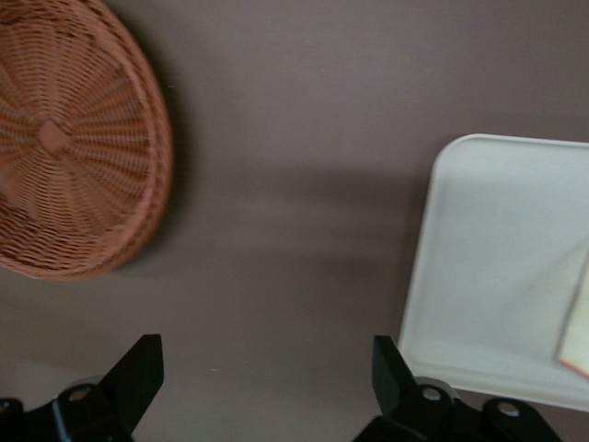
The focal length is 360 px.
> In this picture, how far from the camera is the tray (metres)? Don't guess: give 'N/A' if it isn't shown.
I'd say 0.342 m.
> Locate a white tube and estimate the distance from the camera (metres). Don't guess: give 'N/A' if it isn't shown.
N/A
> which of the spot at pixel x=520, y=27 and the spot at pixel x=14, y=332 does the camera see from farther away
I think the spot at pixel x=14, y=332.
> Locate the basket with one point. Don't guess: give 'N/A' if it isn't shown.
x=74, y=138
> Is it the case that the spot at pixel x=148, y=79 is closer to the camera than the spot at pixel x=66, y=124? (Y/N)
Y.
